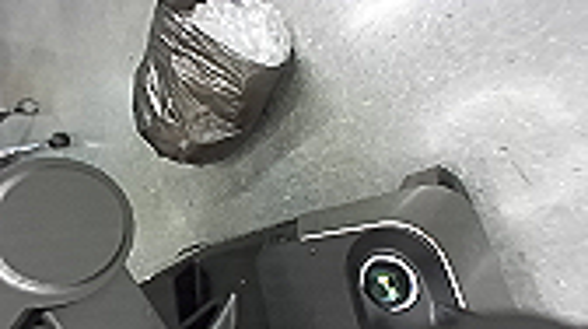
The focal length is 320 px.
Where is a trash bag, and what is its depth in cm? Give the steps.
Position in the image: (204, 85)
Edge pixels: (145, 60), (258, 116)
Size in the image = √((258 − 145)² + (116 − 60)²) = 126 px
True size ≈ 22.5 cm
Depth = focal length × true size / size in the image = 320 × 22.5 / 126 = 57.1 cm
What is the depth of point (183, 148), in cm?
60.3
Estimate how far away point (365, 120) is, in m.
0.581
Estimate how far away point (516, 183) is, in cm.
46.3
